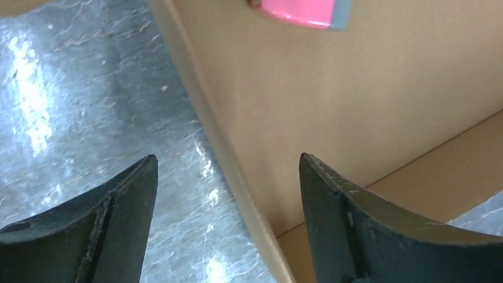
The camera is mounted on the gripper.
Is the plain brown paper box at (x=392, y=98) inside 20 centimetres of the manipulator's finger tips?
yes
